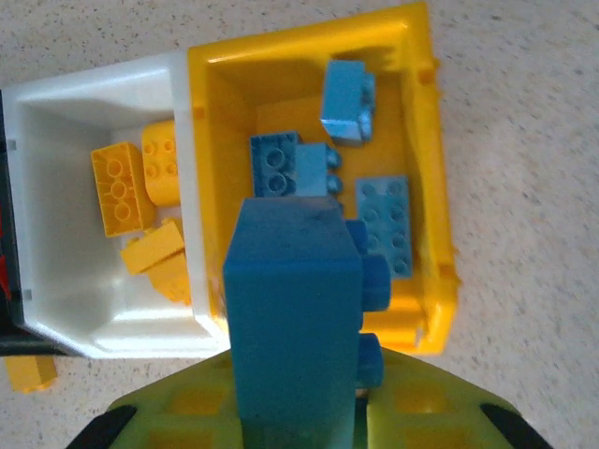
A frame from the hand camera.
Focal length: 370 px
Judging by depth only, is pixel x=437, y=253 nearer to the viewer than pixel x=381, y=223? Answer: Yes
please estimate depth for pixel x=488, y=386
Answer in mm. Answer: 236
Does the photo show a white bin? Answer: Yes
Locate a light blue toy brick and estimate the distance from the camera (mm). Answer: x=290, y=298, 53 mm
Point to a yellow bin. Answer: x=426, y=168
